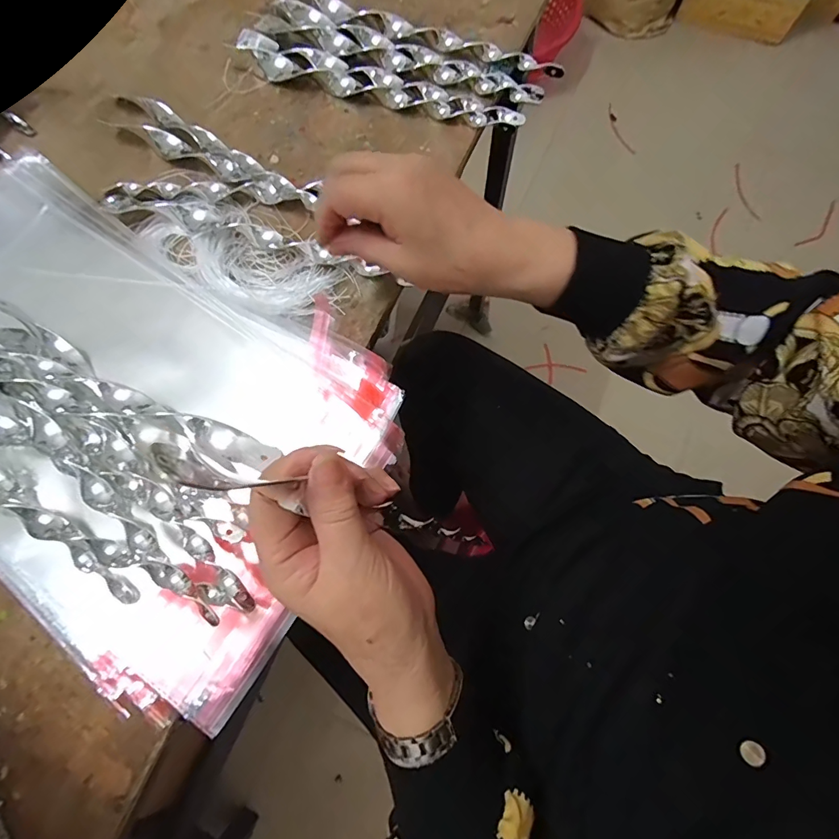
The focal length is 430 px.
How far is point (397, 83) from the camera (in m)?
0.40
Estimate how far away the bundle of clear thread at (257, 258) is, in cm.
36.1
